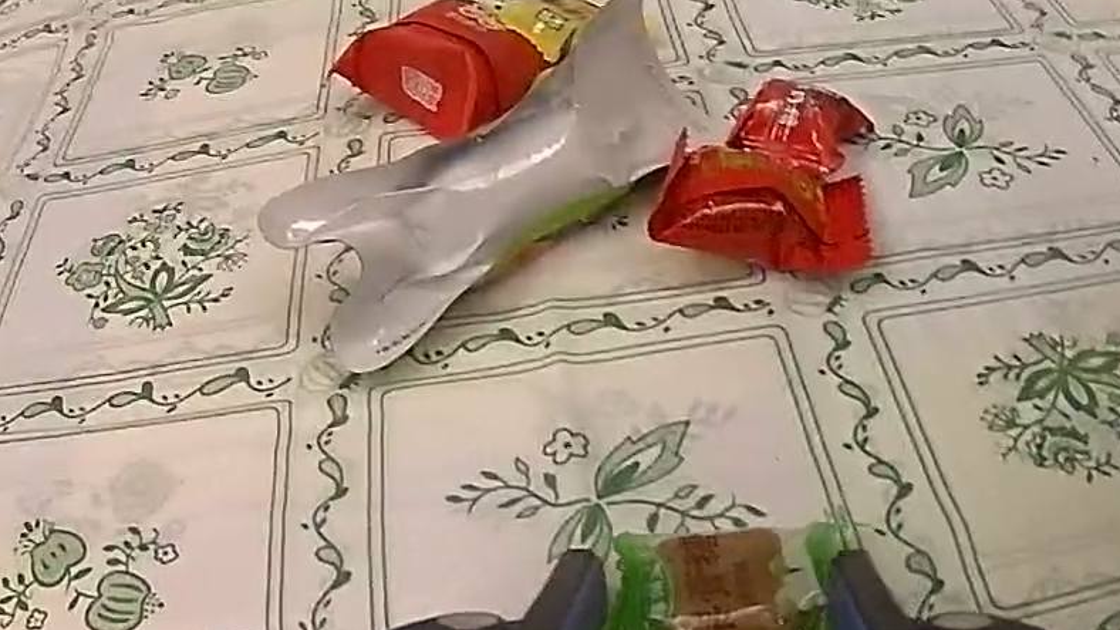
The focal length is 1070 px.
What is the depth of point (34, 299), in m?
0.217
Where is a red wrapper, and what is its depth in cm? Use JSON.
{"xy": [792, 121], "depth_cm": 23.2}
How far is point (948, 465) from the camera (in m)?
0.187
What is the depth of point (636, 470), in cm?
18.7
